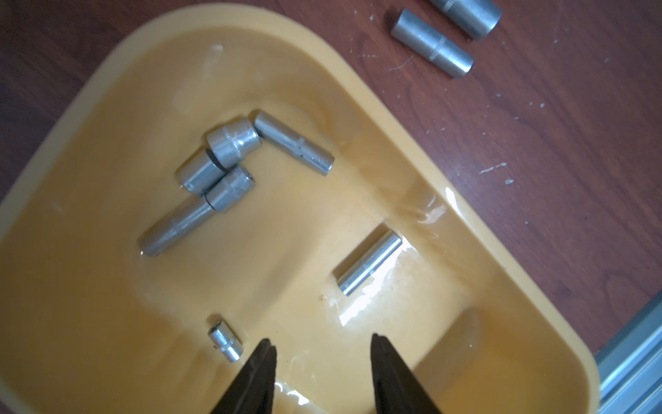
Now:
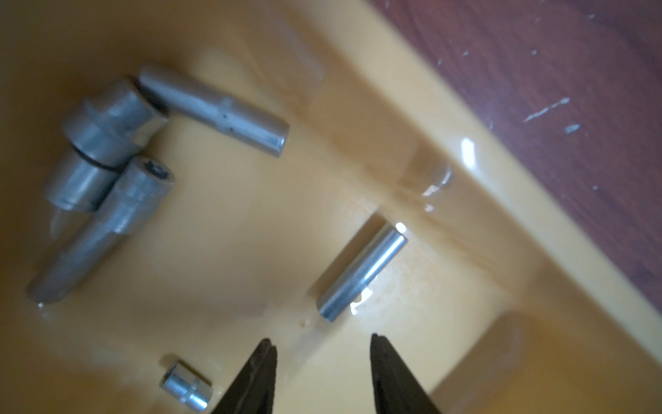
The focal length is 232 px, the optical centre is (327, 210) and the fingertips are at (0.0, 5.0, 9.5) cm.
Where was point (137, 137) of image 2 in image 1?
[245, 152]
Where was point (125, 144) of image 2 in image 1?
[237, 155]
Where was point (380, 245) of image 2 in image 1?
[383, 246]
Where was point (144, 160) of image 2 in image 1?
[242, 167]
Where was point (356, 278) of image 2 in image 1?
[366, 268]
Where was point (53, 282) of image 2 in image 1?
[161, 239]
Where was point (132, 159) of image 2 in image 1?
[238, 165]
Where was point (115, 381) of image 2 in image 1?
[178, 325]
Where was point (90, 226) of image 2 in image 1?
[197, 204]
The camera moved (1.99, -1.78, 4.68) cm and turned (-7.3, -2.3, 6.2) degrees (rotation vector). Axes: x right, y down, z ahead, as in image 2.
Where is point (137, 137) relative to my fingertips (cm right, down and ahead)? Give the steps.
Match in image 1: (245, 152)
Lens distortion: small
With the camera's turn undone = (245, 152) rotated by (7.3, 2.3, -6.2) degrees = (245, 130)
Parallax in x = 245 - 137 = 108 px
Pixels from centre = 245 - 327 = -82 px
Depth = (focal length * move right - pixels from centre * move ahead) / parallax = (232 * 1.99 - (-82) * 4.68) / 108 = (461.68 - (-383.76)) / 108 = 845.44 / 108 = 7.8 cm
Right of the camera ~ -6.4 cm
Down from the camera ~ -2.3 cm
Offset = (right, down, depth) - fingertips = (-6.4, -2.3, 7.8) - (0.0, 5.0, 9.5) = (-6.4, -7.3, -1.7) cm
Between the fingers? no
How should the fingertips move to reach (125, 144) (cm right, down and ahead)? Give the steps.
Match in image 1: (237, 155)
Lens distortion: small
With the camera's turn undone = (237, 155) rotated by (7.3, 2.3, -6.2) degrees = (237, 134)
Parallax in x = 237 - 125 = 112 px
Pixels from centre = 237 - 327 = -90 px
Depth = (focal length * move right - pixels from centre * move ahead) / parallax = (232 * 1.99 - (-90) * 4.68) / 112 = (461.68 - (-421.2)) / 112 = 882.88 / 112 = 7.9 cm
Right of the camera = (x - centre x) * depth / focal length = (125 - 327) * 7.9 / 232 = -6.9 cm
Down from the camera = (y - centre y) * depth / focal length = (144 - 210) * 7.9 / 232 = -2.2 cm
Offset = (right, down, depth) - fingertips = (-6.9, -2.2, 7.9) - (0.0, 5.0, 9.5) = (-6.9, -7.2, -1.6) cm
Between the fingers? no
